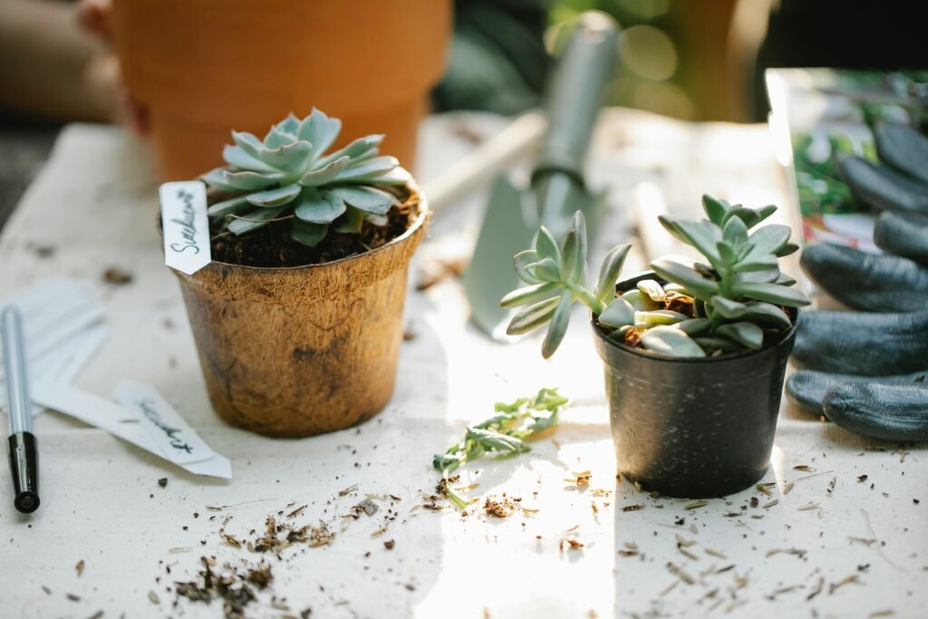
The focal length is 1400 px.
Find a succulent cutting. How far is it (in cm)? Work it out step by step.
Pixel: (671, 304)
Endpoints: (501, 302), (790, 279)
Apparent size = sqrt((790 - 501)**2 + (302 - 279)**2) = 290 px
Physical size ~ 11.2 cm
Distance = focal length * physical size / apparent size = 1400 * 11.2 / 290 = 54.1 cm
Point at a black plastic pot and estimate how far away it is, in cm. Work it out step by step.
Pixel: (693, 414)
Endpoints: (606, 395), (775, 429)
Apparent size = sqrt((775 - 606)**2 + (429 - 395)**2) = 172 px
Physical size ~ 6.7 cm
Distance = focal length * physical size / apparent size = 1400 * 6.7 / 172 = 54.5 cm
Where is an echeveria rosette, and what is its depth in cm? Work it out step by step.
Pixel: (304, 180)
Endpoints: (203, 180), (410, 177)
Apparent size = sqrt((410 - 203)**2 + (180 - 177)**2) = 207 px
Physical size ~ 8.6 cm
Distance = focal length * physical size / apparent size = 1400 * 8.6 / 207 = 58.2 cm
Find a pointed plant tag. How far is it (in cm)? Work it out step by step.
Pixel: (185, 226)
Endpoints: (181, 181), (189, 274)
Apparent size = sqrt((189 - 181)**2 + (274 - 181)**2) = 93 px
Physical size ~ 3.8 cm
Distance = focal length * physical size / apparent size = 1400 * 3.8 / 93 = 57.2 cm
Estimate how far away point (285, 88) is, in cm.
69.0
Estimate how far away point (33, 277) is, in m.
0.743
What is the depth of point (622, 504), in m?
0.565
